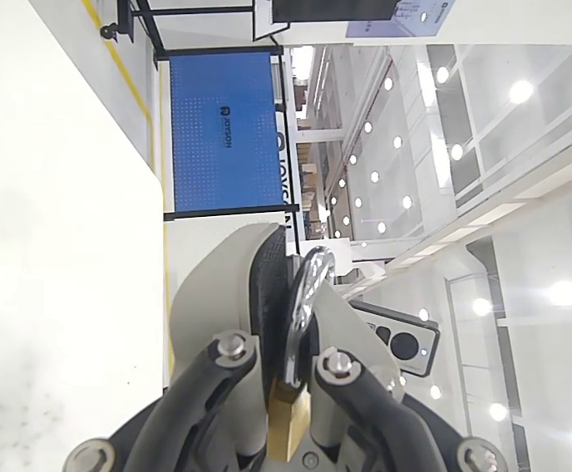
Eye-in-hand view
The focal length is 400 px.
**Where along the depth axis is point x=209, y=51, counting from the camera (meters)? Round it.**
Roughly 3.61 m.

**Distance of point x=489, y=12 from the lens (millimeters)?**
Approximately 3395 mm.

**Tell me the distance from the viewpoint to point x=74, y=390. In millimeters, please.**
Estimated at 356 mm.

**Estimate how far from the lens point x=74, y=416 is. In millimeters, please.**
It's 353 mm away.

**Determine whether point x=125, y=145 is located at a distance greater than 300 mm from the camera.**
yes

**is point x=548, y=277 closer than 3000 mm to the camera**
no

